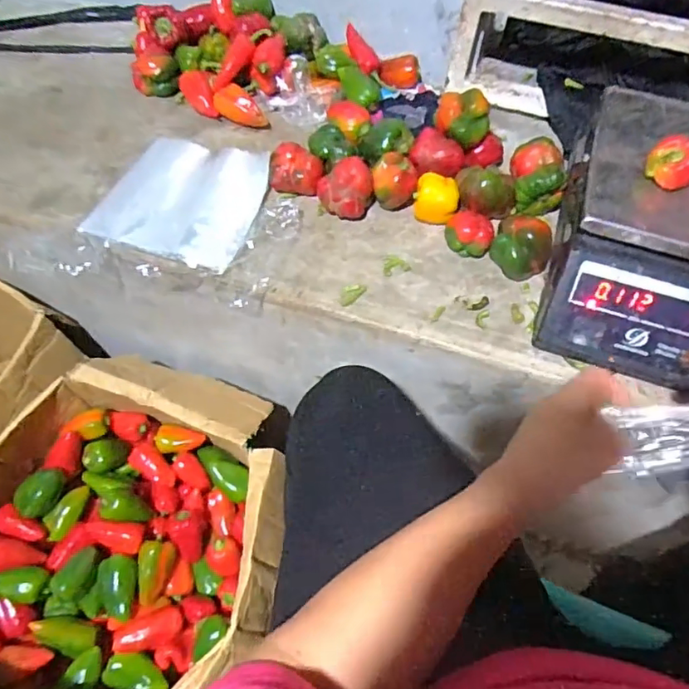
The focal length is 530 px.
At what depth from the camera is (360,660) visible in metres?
0.293

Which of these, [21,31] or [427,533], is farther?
[21,31]

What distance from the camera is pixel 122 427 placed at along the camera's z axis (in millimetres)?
714

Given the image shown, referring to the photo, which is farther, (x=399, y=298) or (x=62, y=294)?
(x=62, y=294)

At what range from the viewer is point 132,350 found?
2.715 feet

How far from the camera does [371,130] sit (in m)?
0.654

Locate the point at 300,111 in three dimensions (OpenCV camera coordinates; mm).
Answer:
(-61, -318, 720)

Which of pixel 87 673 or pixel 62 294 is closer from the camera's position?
pixel 87 673

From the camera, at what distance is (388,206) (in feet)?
2.081

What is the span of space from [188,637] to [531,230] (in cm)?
61.7

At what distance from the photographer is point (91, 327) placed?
792 millimetres

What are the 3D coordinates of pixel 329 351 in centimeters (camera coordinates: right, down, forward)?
(-1.7, 0.8, 62.0)

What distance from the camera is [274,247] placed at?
0.592m

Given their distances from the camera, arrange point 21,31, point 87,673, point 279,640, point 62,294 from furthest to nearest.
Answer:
point 21,31 → point 62,294 → point 87,673 → point 279,640

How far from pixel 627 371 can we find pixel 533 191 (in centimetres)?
22.5

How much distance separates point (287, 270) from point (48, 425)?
14.68 inches

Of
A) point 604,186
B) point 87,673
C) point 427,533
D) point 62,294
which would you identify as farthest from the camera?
point 62,294

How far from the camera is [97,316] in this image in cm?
74.8

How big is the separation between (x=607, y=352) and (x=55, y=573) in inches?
25.76

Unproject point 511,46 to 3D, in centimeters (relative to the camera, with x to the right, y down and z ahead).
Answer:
(23.6, -42.2, 74.4)

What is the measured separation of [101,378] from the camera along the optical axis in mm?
631

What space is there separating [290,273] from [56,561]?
43.9 cm

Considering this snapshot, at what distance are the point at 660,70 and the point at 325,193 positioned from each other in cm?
46.4
